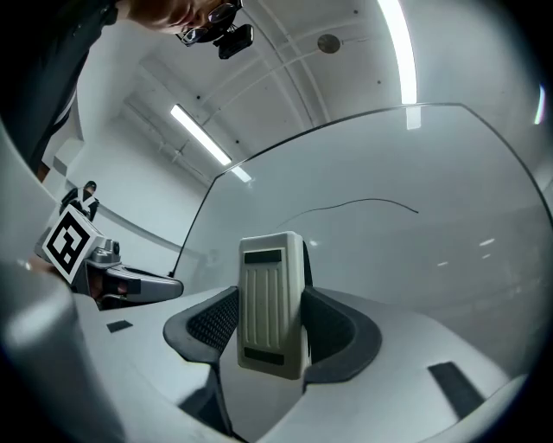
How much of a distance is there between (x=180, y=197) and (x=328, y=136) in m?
3.432

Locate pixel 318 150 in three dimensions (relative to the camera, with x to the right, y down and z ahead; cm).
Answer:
(14.6, -24.4, 40.5)

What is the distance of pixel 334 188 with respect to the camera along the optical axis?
298mm

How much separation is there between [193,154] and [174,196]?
108.6 centimetres

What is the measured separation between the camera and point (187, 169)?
278.2cm

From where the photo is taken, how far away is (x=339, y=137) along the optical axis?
38.3cm

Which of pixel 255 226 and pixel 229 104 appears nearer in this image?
pixel 255 226

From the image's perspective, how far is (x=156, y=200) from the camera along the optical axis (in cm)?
225.9

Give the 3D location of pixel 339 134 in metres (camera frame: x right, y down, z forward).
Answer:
(0.225, -0.309, 0.388)

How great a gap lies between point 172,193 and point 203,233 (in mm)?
3021

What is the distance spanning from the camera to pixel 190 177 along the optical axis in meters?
2.931

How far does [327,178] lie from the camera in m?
0.324

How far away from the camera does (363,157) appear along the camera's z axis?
29.1cm

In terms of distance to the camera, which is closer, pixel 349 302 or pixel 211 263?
pixel 349 302

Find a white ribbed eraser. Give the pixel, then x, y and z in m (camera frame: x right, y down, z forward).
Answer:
(270, 304), at (-0.004, 0.063, 0.089)

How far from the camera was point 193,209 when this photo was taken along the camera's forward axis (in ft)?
9.995

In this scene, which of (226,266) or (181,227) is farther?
(181,227)

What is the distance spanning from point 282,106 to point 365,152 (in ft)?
7.578
